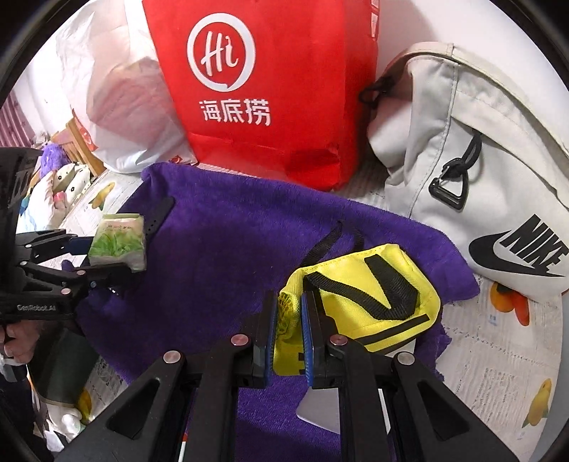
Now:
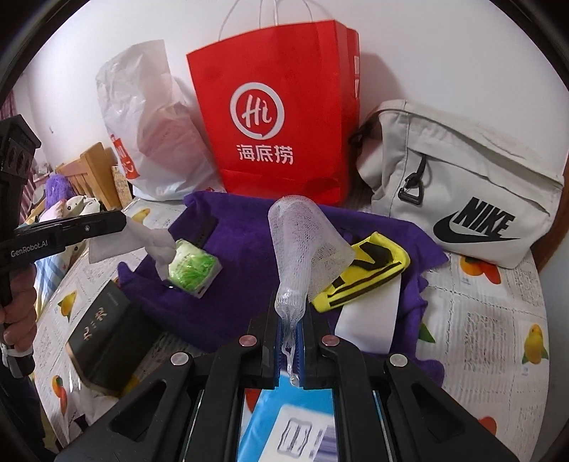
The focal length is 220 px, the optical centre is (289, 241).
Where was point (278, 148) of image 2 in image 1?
[249, 102]
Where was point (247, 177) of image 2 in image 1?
[215, 143]
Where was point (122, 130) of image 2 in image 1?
[74, 99]
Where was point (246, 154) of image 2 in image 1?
[211, 113]
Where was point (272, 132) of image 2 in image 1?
[239, 80]
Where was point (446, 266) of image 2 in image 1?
[474, 298]
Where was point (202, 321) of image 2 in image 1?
[140, 344]
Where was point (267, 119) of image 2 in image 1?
[233, 62]
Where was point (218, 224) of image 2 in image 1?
[175, 206]
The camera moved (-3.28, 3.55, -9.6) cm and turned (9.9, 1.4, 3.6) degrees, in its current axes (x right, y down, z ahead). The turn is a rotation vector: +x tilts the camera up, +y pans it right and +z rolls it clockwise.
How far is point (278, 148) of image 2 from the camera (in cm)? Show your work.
Match in image 1: (249, 102)
Lens distortion: too large to triangulate
Depth by eye: about 28.3 cm
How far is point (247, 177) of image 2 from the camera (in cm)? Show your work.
Match in image 1: (215, 143)
Lens distortion: too large to triangulate
Depth by eye: about 34.9 cm
